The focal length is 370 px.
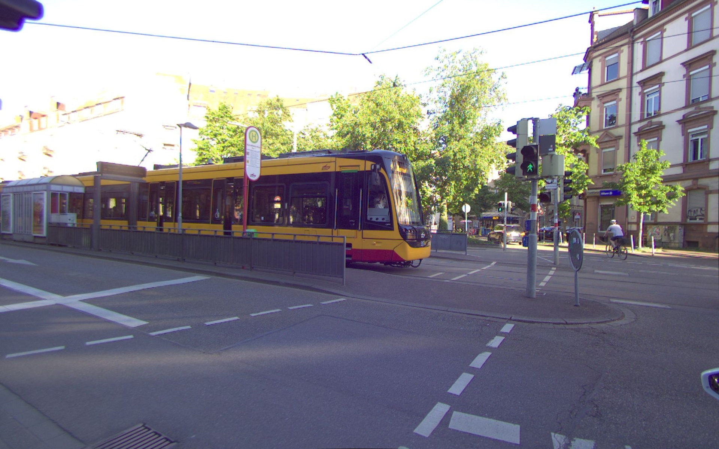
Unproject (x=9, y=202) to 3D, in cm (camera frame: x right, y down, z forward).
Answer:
(-1685, -112, 1763)

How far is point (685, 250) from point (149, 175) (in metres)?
27.4

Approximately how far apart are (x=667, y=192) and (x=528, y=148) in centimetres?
2065

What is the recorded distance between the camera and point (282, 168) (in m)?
11.6

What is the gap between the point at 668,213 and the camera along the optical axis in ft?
82.4

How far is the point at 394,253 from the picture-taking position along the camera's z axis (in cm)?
994

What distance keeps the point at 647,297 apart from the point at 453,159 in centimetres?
1571

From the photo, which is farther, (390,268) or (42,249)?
(42,249)

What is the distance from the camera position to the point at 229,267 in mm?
9173

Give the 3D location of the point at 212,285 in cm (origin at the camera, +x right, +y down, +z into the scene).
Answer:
(-310, 115, 762)

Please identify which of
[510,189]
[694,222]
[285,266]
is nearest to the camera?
[285,266]

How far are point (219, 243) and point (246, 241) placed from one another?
1.02m

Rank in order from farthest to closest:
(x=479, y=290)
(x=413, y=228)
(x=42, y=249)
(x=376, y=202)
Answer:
(x=42, y=249), (x=376, y=202), (x=413, y=228), (x=479, y=290)

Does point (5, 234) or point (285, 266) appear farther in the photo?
point (5, 234)

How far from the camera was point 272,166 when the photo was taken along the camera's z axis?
464 inches

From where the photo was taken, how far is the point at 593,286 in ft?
27.5

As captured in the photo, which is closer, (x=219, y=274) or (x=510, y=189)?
(x=219, y=274)

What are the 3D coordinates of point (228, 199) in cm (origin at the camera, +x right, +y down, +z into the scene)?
(-501, -100, 1379)

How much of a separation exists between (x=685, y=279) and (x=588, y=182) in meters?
23.9

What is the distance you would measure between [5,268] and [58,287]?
3575 mm

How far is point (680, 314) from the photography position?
582cm

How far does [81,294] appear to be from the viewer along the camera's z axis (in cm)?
670

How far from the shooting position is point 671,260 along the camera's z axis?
15211 mm
